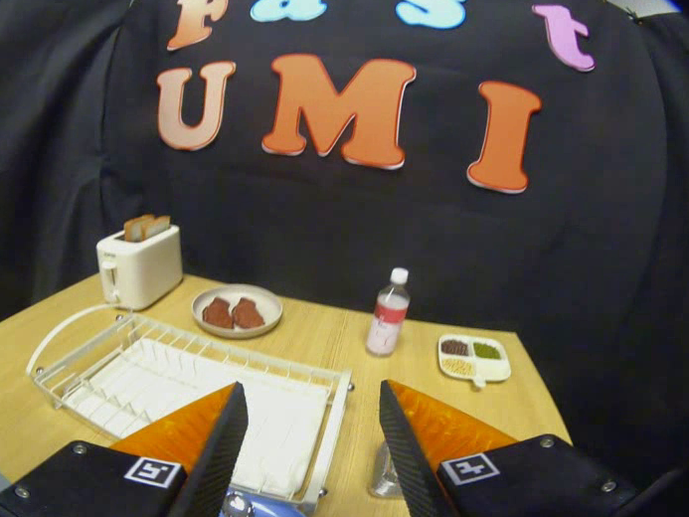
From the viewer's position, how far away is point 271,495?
26.2cm

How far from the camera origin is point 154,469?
0.059 m

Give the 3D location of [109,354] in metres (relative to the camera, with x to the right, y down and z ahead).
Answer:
(-0.378, 0.185, 0.411)

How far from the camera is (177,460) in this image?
7.2 cm

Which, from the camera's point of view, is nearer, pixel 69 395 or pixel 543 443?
pixel 543 443

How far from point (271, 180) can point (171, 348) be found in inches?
20.31

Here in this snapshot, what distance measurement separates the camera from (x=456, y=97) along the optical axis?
2.055ft

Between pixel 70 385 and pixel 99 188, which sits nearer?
pixel 70 385

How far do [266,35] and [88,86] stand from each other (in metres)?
0.651

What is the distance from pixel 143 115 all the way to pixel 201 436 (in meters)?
1.088

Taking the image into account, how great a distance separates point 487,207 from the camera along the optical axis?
688mm

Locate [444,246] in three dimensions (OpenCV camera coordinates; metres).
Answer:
(0.235, -0.032, 0.735)

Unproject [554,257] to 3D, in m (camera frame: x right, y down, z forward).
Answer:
(0.517, -0.002, 0.681)

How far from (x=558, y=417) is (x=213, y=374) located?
581 mm

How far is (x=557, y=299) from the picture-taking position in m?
0.706

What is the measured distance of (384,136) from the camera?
689 millimetres

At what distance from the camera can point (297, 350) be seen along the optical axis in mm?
577

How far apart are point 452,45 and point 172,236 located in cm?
83.6

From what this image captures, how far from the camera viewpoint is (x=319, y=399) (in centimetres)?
43.6

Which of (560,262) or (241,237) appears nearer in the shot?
(560,262)

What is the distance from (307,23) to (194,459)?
95.4cm

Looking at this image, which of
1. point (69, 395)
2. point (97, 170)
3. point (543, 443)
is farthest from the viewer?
point (97, 170)

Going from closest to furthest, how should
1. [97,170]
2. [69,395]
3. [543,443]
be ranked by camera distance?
1. [543,443]
2. [69,395]
3. [97,170]
